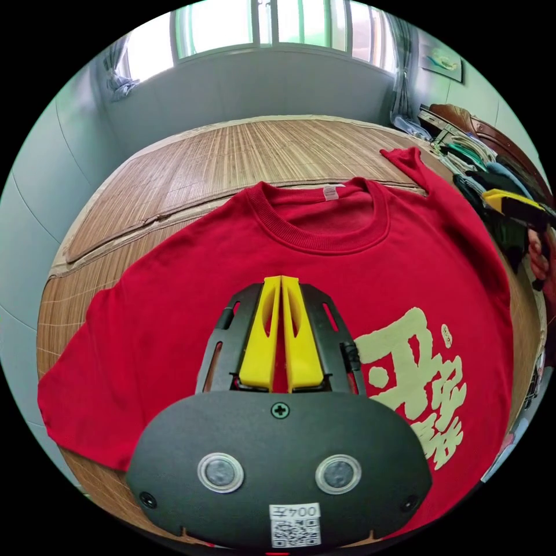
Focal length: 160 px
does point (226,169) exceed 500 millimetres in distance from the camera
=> No
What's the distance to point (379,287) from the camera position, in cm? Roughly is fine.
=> ~15 centimetres
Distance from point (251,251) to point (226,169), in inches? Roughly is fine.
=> ~9 inches
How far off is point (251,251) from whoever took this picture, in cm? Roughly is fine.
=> ~17 centimetres
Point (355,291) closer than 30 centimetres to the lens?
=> Yes
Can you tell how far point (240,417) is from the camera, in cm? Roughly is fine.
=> ~4 centimetres
